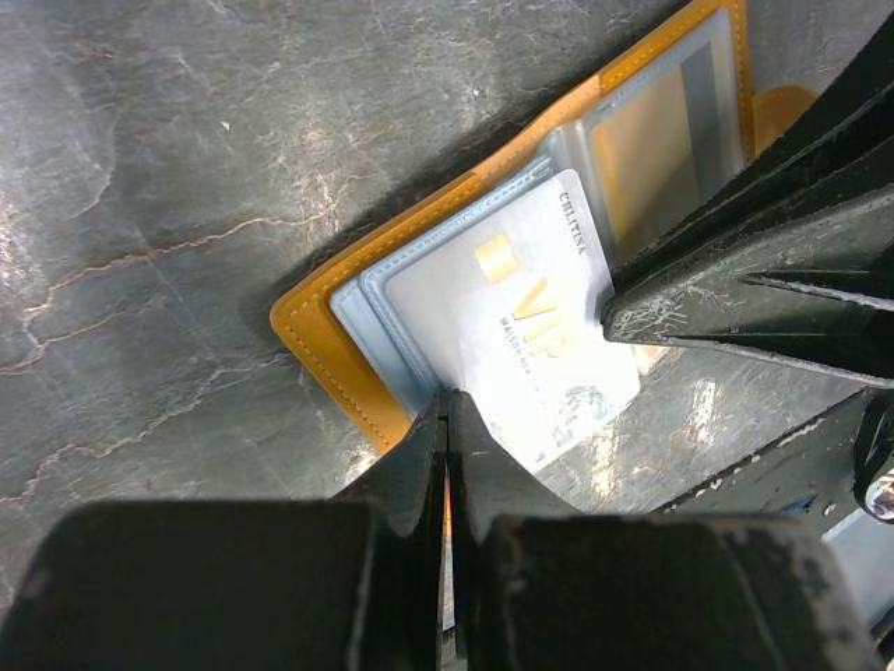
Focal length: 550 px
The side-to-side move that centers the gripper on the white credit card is 1.3 cm right.
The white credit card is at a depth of 14.1 cm.
